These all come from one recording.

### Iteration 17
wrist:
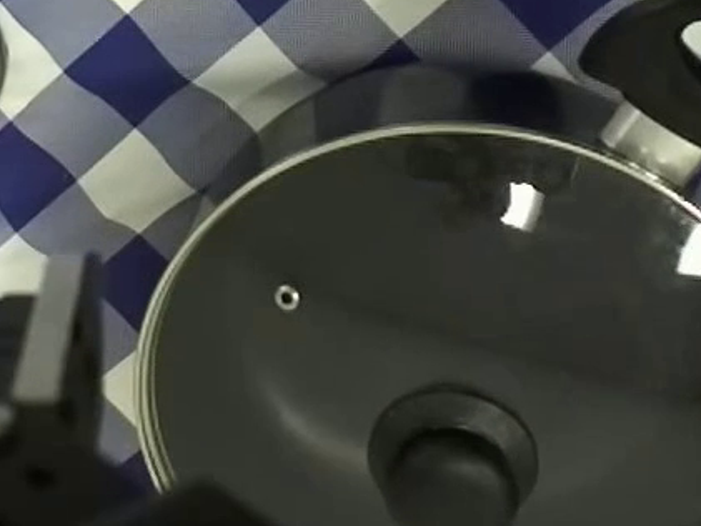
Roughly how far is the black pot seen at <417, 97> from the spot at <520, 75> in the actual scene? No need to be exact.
About 5cm.

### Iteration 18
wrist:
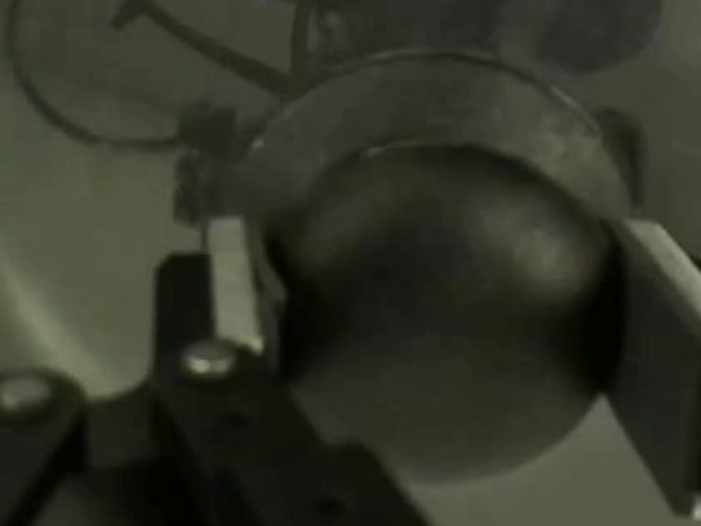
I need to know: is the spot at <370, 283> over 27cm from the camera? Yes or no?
No.
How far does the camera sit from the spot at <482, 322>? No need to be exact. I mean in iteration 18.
It's about 16cm away.
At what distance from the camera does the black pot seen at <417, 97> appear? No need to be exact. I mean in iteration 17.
It's 46cm away.
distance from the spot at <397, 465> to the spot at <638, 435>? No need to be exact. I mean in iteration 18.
Somewhere around 3cm.
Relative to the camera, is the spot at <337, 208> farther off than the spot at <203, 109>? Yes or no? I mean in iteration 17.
No.
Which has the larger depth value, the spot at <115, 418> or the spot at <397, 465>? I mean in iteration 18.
That's the spot at <397, 465>.
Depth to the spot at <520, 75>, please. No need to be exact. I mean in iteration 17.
48cm, roughly.
